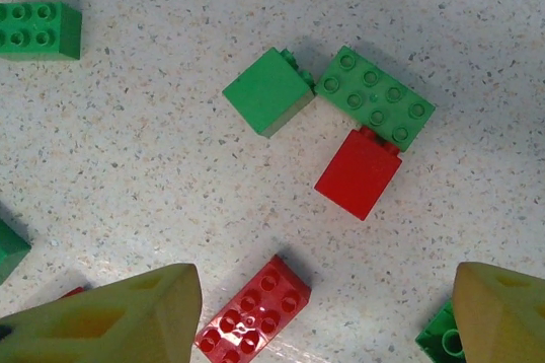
Question: Which direction, up or down in its own view, must the hand go to point right at the long red brick at (x=253, y=315)?
Answer: Down

Question: The long red brick at (x=253, y=315): still ahead of the fingertips after they advance 3.6 cm in the direction they face? True or false?
Answer: True

Question: Test item: indicate whether the long red brick at (x=253, y=315) is located left or right of the gripper.
Answer: Left

